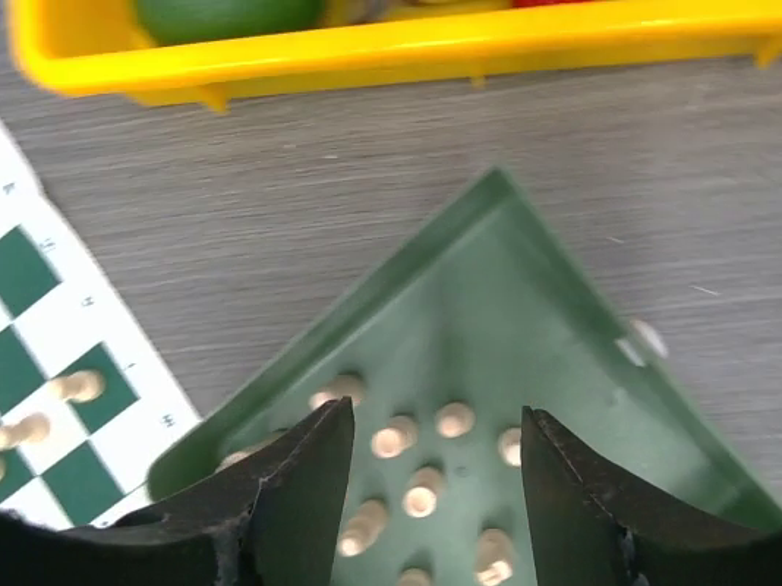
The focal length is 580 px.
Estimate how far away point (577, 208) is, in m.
0.27
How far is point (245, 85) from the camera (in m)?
0.27
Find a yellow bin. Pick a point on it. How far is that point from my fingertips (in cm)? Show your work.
Where the fingertips would meet: at (433, 420), depth ≈ 14.9 cm
Yellow bin: at (413, 52), depth ≈ 22.4 cm
Forward = object depth − fingertip depth = 22.4 − 14.9 = 7.5 cm
Right of the fingertips ≈ -0.9 cm
Down from the fingertips ≈ -13.5 cm
Straight-line distance = √(forward² + right² + down²) = √(7.5² + (-0.9)² + (-13.5)²) = 15.5 cm
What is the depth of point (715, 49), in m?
0.25
